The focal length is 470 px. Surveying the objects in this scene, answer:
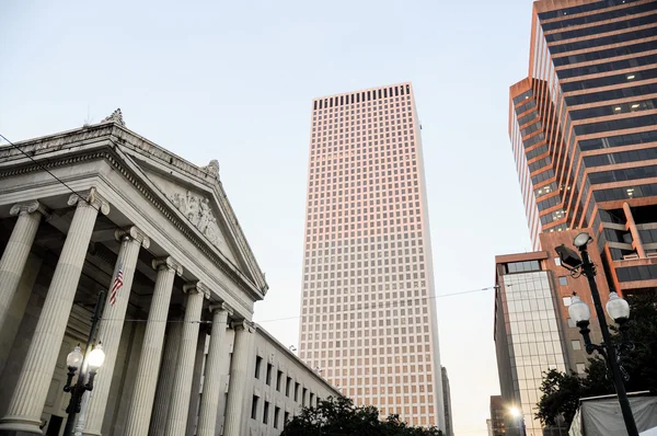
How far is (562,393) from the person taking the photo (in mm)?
40719

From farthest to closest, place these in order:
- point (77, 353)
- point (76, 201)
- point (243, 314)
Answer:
point (243, 314) > point (76, 201) > point (77, 353)

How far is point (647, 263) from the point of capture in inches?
2982

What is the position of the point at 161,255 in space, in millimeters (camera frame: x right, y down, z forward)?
(-10366, 2345, 29344)

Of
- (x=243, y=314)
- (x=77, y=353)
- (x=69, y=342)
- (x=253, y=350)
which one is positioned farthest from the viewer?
(x=253, y=350)

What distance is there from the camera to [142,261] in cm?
3253

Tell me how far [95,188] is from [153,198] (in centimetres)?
444

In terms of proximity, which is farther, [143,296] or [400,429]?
[400,429]

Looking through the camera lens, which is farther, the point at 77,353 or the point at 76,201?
the point at 76,201

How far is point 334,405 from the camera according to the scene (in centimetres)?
5200

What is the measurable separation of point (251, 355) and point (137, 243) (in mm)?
25812

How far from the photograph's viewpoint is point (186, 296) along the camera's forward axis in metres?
33.9

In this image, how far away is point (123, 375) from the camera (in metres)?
34.2

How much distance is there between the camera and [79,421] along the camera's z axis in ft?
54.8

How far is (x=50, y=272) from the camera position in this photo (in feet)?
98.0

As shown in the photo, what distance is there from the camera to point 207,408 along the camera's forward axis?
32188mm

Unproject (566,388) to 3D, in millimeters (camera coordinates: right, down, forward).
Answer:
(20705, 14803, 41094)

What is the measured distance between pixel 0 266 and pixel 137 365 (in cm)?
1512

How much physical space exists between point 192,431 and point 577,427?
28.0m

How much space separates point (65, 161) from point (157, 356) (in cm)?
1177

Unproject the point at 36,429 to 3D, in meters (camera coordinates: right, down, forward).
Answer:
(-11.92, 8.66, 19.31)

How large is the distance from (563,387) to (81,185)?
41.0 meters

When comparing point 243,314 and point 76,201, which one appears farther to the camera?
point 243,314
